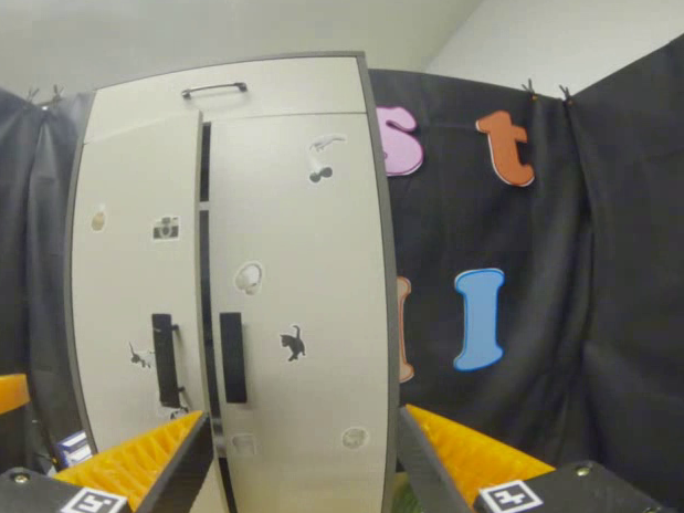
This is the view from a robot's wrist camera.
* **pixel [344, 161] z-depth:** 53cm
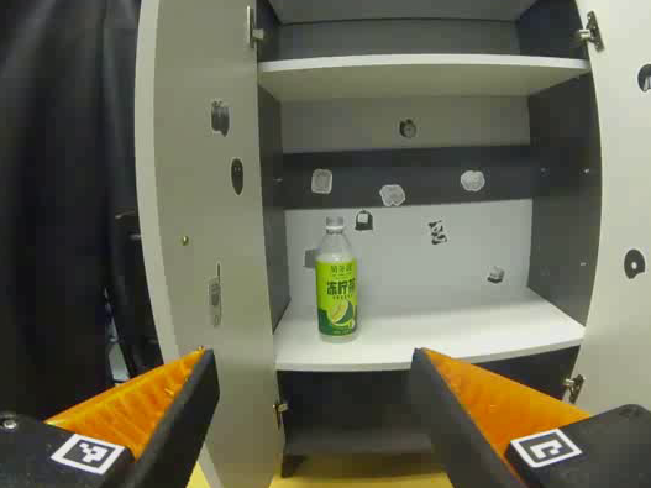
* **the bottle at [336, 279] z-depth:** 57cm
